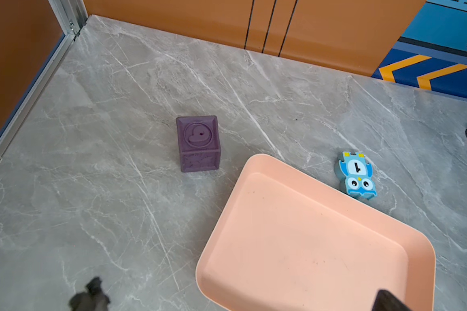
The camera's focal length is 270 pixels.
Sweeping the dark purple cube at (x=198, y=129) farther from the small blue cartoon toy at (x=352, y=168): fingers go on which side of the dark purple cube at (x=198, y=129), right or left, in the camera view? right
To help a person at the camera spot the small blue cartoon toy at (x=352, y=168), should I tell them it's left or right of the dark purple cube at (x=198, y=129)? right
